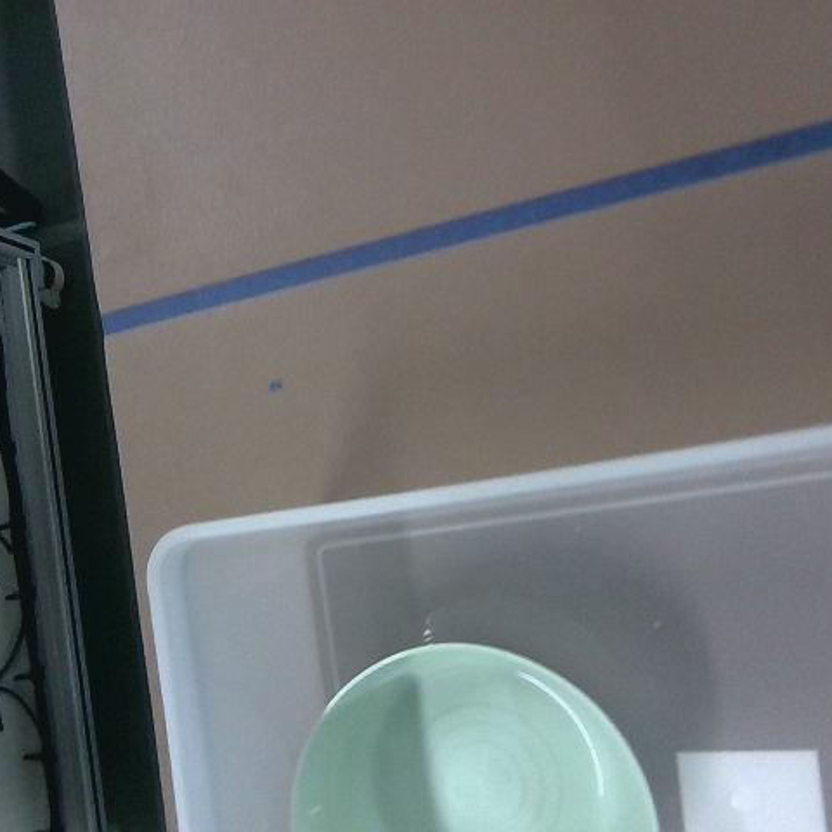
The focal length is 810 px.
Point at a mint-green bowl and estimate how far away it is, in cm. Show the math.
Location: (453, 737)
Endpoints: (311, 737), (621, 737)
Apparent size = 621 - 311 = 310 px
Actual size: about 11.5 cm
Depth = focal length * actual size / apparent size = 810 * 11.5 / 310 = 30.0 cm
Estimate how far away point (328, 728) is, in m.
0.317
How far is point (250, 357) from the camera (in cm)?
34.0
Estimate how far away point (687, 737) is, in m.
0.283
